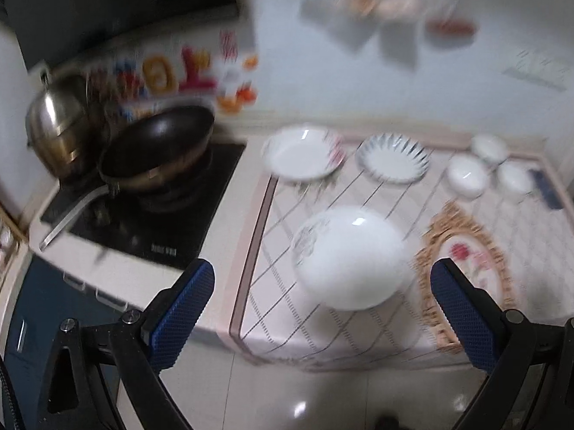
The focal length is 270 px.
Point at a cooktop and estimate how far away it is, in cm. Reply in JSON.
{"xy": [146, 217], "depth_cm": 53.1}
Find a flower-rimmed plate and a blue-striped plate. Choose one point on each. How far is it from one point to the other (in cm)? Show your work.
Flower-rimmed plate: at (302, 158), depth ≈ 67.3 cm
Blue-striped plate: at (392, 157), depth ≈ 67.2 cm
Offset in the image plane ≈ 23.4 cm
Depth offset = 67.3 - 67.2 = 0.1 cm
Straight-line distance = √(offset in the image plane² + depth offset²) = √(23.4² + 0.1²) = 23.4 cm
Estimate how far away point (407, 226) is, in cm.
51.8
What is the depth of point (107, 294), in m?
0.399
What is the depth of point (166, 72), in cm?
64.2
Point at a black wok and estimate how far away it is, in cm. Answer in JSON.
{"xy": [159, 144], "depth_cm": 61.5}
